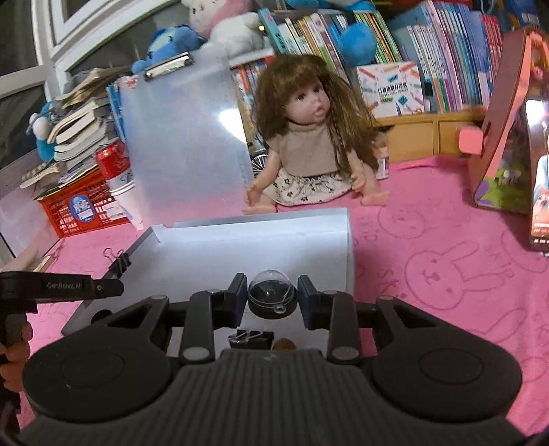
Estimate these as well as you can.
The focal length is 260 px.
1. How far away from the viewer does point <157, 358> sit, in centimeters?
5.1 centimeters.
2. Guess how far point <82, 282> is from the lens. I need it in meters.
0.159 meters.
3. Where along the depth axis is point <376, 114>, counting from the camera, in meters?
0.391 meters.
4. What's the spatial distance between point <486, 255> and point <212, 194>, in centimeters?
41.2 centimeters.
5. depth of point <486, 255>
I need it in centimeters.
19.9 centimeters.
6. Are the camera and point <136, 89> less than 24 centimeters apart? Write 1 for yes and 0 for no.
0
